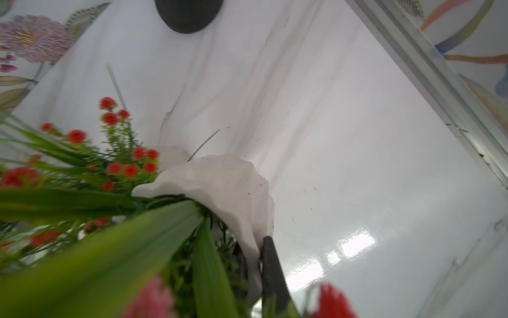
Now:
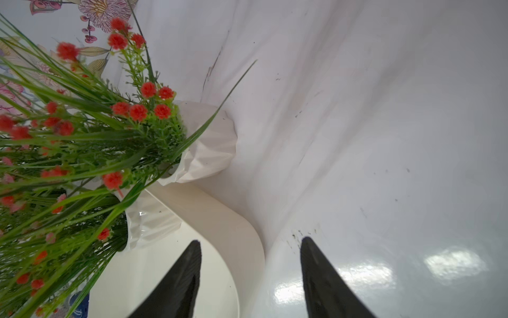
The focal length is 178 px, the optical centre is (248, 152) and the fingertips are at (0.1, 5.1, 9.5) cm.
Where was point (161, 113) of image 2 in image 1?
[150, 169]
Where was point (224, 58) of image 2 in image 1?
[181, 106]
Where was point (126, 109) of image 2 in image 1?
[118, 169]
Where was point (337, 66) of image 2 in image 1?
[269, 121]
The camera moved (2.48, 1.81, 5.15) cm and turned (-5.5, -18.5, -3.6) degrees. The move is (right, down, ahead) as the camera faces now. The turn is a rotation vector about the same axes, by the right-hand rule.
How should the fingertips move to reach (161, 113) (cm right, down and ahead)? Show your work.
Same point in image 1: (150, 169)
Lens distortion: small
With the camera's turn undone = (150, 169) rotated by (5.5, 18.5, 3.6) degrees = (215, 147)
Parallax in x = 215 − 161 = 54 px
Pixels from centre = 215 − 248 = -33 px
Depth = (focal length × move right − pixels from centre × move ahead) ÷ parallax = (178 × 2.48 − (-33) × 5.15) ÷ 54 = (441.44 − (-169.95)) ÷ 54 = 611.39 ÷ 54 = 11.3 cm
Right of the camera ≈ -5.5 cm
Down from the camera ≈ -2.3 cm
From the fingertips = (right, down, depth) − fingertips = (-5.5, -2.3, 11.3) − (0.1, 5.1, 9.5) = (-5.6, -7.4, 1.8) cm
Between the fingers? no
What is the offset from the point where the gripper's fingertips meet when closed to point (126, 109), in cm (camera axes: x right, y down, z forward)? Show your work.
Same point in image 1: (118, 169)
Lens distortion: small
With the camera's turn undone = (118, 169) rotated by (5.5, 18.5, 3.6) degrees = (191, 145)
Parallax in x = 191 − 126 = 65 px
Pixels from centre = 191 − 248 = -57 px
Depth = (focal length × move right − pixels from centre × move ahead) ÷ parallax = (178 × 2.48 − (-57) × 5.15) ÷ 65 = (441.44 − (-293.55)) ÷ 65 = 734.99 ÷ 65 = 11.3 cm
Right of the camera ≈ -7.8 cm
Down from the camera ≈ -2.5 cm
From the fingertips = (right, down, depth) − fingertips = (-7.8, -2.5, 11.3) − (0.1, 5.1, 9.5) = (-7.9, -7.6, 1.8) cm
Between the fingers? no
